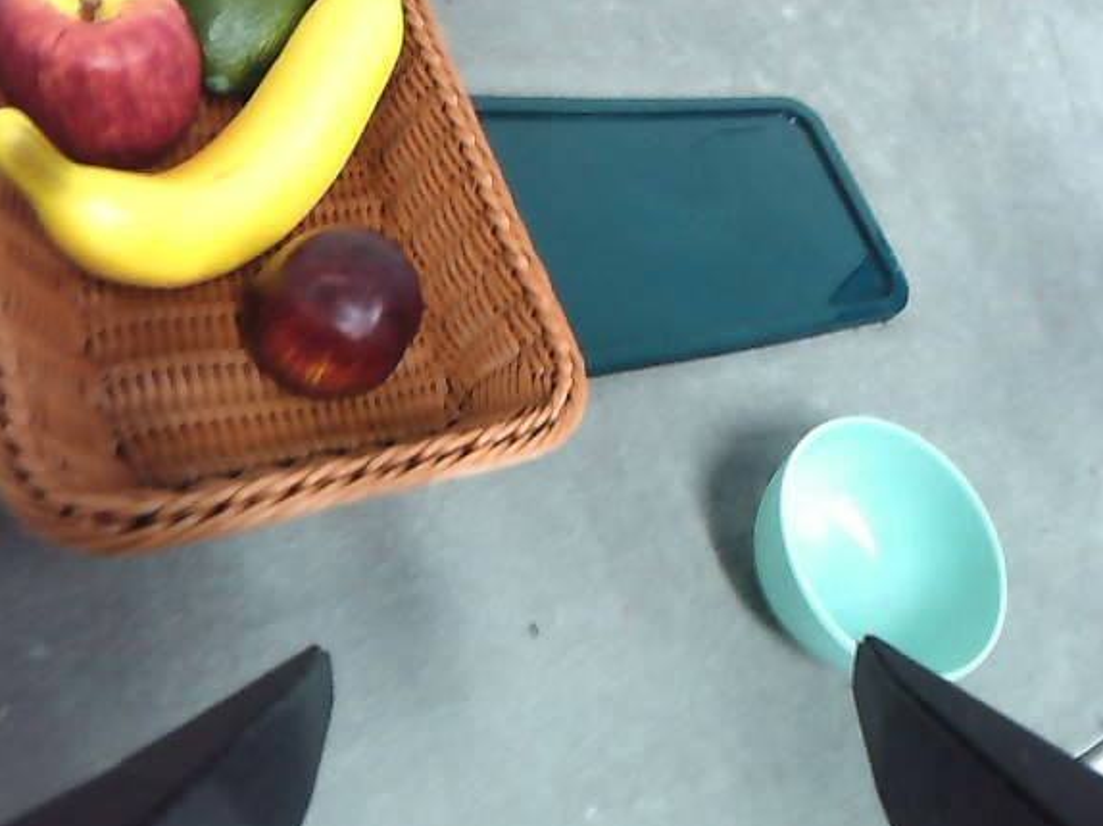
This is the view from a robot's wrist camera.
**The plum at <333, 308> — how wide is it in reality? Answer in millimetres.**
Around 66 mm.

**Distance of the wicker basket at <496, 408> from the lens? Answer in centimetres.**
Around 35.1 cm.

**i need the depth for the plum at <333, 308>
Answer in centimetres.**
Around 30.2 cm.

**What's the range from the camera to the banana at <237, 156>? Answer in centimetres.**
Around 32.9 cm.

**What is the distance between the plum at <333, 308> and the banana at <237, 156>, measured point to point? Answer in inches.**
Around 3.1 in.

